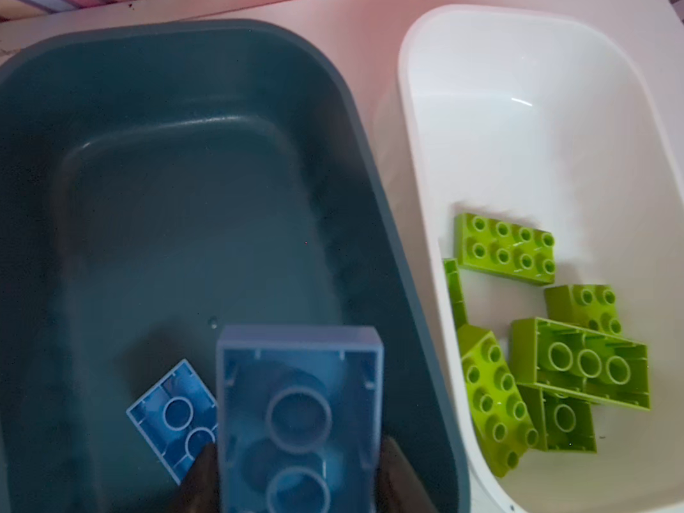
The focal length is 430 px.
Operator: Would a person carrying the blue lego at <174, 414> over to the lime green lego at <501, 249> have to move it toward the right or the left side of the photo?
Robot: right
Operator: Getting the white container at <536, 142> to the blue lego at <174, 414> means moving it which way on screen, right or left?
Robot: left
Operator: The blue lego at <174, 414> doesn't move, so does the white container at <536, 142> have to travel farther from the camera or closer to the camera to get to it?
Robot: closer
